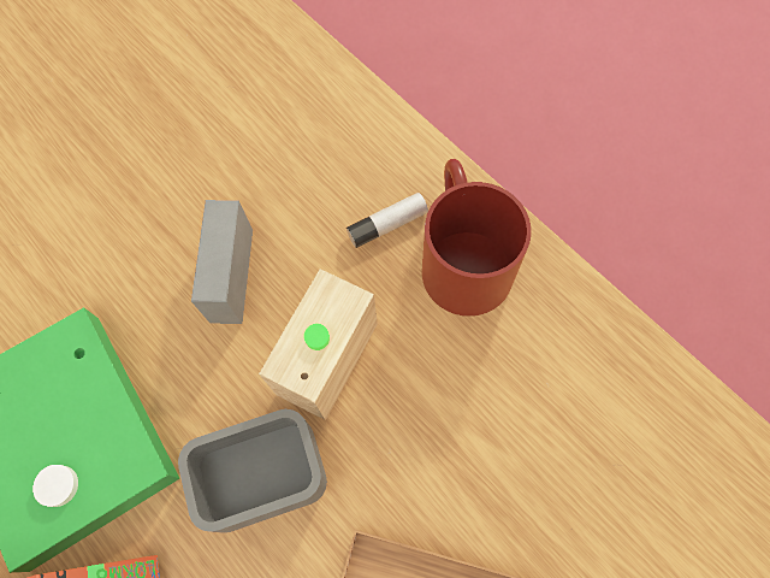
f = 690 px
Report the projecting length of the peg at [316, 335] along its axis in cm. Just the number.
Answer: 0.7
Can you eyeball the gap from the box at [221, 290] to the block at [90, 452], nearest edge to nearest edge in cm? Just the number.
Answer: 7.1
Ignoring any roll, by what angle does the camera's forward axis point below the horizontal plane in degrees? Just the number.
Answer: 69
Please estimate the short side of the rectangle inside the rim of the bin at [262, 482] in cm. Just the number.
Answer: 5.0
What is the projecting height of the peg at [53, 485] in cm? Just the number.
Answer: 0.7
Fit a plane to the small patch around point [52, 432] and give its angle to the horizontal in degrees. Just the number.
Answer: 0
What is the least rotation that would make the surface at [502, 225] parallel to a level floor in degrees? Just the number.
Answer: 90
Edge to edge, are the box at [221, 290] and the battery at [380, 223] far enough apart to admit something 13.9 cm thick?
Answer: No.
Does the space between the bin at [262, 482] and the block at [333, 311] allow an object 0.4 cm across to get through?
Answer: Yes.
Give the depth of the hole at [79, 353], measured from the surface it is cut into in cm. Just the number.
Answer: 0.8
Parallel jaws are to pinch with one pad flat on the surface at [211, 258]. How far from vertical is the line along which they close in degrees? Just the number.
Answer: 0
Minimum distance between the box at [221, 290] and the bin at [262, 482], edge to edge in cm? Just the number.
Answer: 8.2
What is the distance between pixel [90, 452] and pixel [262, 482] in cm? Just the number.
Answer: 11.9
